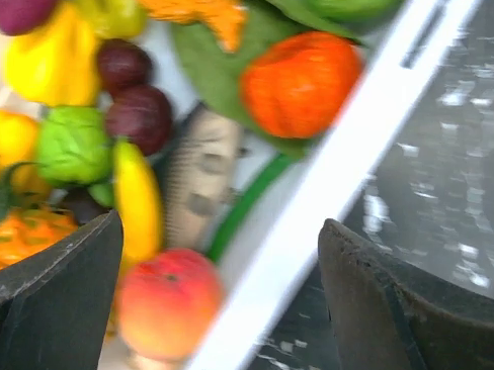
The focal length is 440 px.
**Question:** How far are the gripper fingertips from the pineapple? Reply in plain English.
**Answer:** Looks like 7 inches.

